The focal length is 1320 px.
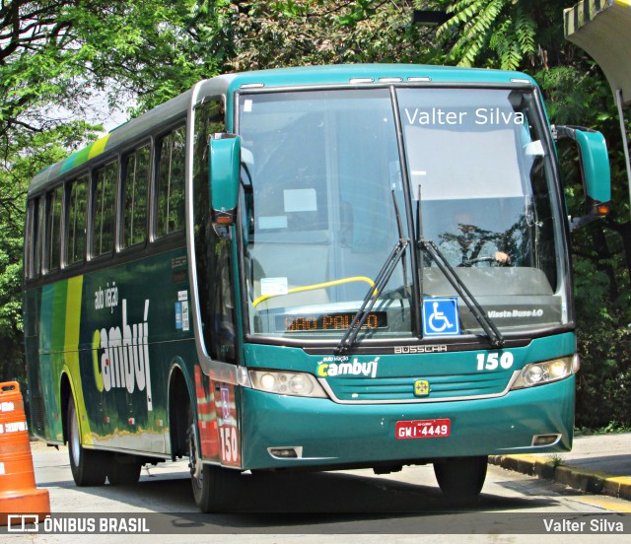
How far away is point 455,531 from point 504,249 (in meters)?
2.12

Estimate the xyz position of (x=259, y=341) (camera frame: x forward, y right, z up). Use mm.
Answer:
(9352, -394, -492)

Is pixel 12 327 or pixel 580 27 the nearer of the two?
pixel 580 27

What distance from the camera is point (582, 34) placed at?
36.3 feet

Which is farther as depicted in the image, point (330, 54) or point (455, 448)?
point (330, 54)

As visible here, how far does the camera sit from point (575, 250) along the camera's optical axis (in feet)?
57.0

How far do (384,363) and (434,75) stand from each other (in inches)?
93.7

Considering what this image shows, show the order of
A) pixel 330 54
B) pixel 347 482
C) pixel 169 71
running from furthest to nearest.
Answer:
1. pixel 169 71
2. pixel 330 54
3. pixel 347 482

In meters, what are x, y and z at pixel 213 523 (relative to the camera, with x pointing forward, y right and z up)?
(10.15, -0.78, -1.93)

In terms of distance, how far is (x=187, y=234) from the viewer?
10.7 meters

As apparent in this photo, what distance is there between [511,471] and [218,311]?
532 cm

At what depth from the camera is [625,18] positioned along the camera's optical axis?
1034cm

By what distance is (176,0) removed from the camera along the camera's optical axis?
95.6 ft

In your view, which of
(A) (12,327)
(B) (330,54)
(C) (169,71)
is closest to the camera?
(B) (330,54)

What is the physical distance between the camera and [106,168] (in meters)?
14.0

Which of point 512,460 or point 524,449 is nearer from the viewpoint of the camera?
point 524,449

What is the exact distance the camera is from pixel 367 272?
31.1ft

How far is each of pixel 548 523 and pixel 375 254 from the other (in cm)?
225

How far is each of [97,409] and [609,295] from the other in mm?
6617

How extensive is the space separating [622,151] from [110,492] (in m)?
6.96

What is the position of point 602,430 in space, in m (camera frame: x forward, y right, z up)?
(18.94, 4.12, -2.27)

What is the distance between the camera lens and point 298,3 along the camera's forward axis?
916 inches

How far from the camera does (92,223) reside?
14.5 m
